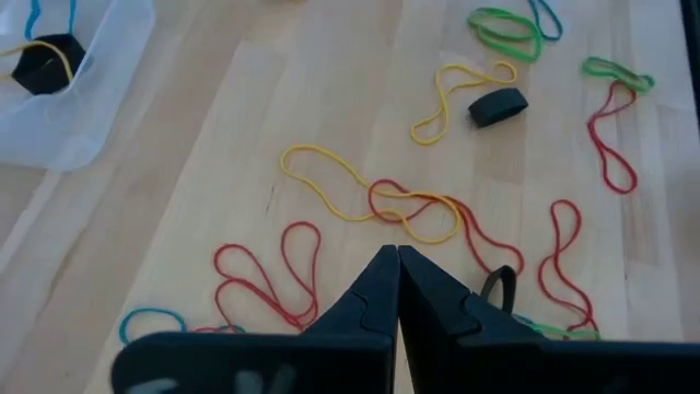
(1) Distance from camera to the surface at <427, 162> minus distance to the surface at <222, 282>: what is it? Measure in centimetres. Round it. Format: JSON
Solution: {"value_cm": 5}
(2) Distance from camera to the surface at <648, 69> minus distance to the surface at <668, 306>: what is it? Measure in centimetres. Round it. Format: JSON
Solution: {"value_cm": 9}
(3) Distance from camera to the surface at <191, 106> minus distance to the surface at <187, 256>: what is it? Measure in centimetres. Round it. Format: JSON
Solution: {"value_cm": 4}
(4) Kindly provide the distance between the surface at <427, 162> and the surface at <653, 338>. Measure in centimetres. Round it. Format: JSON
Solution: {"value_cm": 23}
